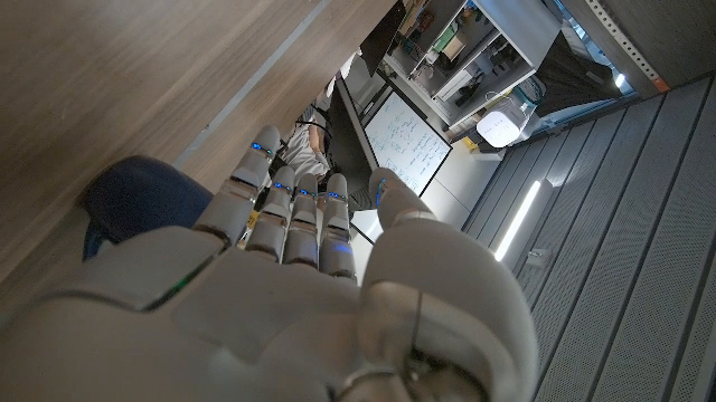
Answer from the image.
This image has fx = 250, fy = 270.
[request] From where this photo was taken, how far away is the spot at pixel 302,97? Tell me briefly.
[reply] Around 509 mm.
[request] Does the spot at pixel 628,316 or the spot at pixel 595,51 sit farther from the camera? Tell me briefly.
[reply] The spot at pixel 595,51 is the more distant one.
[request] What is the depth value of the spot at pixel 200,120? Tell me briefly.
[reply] 262 mm or so.
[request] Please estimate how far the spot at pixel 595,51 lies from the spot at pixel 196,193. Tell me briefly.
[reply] Best guess: 2746 mm.
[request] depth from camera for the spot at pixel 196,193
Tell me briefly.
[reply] Its depth is about 221 mm.
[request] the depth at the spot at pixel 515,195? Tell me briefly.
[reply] Somewhere near 2293 mm.
